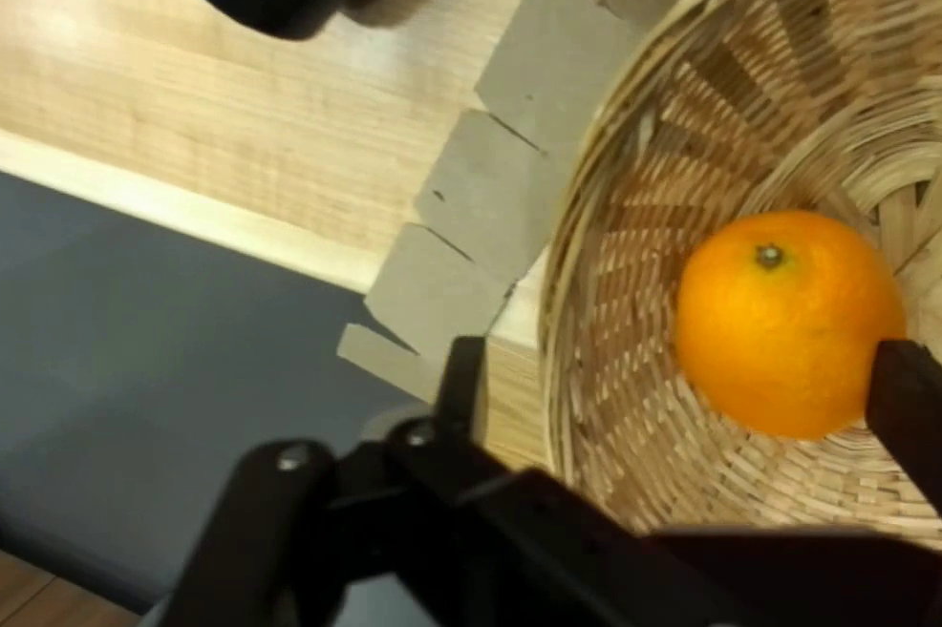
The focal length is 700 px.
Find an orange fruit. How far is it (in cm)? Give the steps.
Position in the image: (790, 303)
Edge pixels: (731, 417), (838, 222)
Size in pixels = √((838 - 731)² + (417 - 222)²) = 222 px
Real size ≈ 5.6 cm
Distance from the camera = focal length · real size / size in pixels = 700 · 5.6 / 222 = 17.7 cm
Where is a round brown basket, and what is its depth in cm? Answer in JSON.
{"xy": [905, 88], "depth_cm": 17.7}
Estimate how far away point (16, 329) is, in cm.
182.8
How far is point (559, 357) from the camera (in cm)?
17.7
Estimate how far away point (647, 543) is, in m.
0.085
